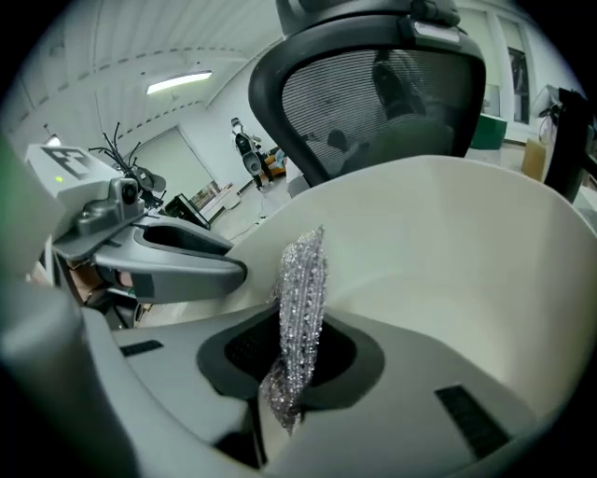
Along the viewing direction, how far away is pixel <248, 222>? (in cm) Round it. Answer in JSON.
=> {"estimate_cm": 237}
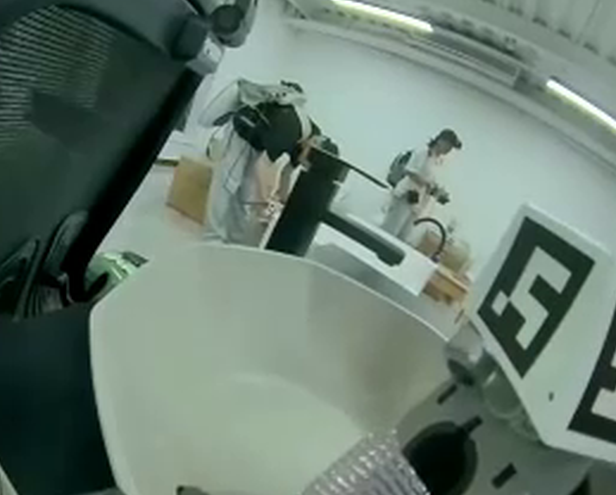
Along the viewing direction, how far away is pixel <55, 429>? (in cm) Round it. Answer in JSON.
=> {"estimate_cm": 15}
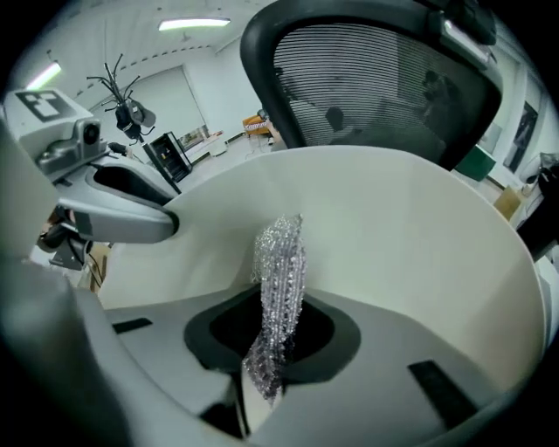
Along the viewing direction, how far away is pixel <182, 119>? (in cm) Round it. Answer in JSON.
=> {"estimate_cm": 233}
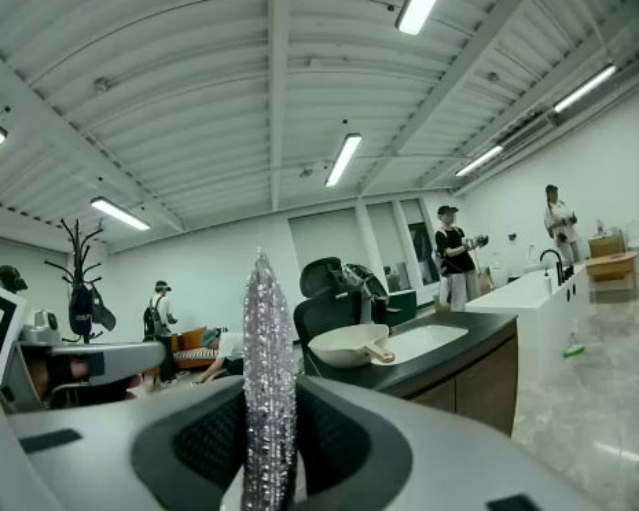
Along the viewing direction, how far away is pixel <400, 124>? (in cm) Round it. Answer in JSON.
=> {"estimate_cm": 273}
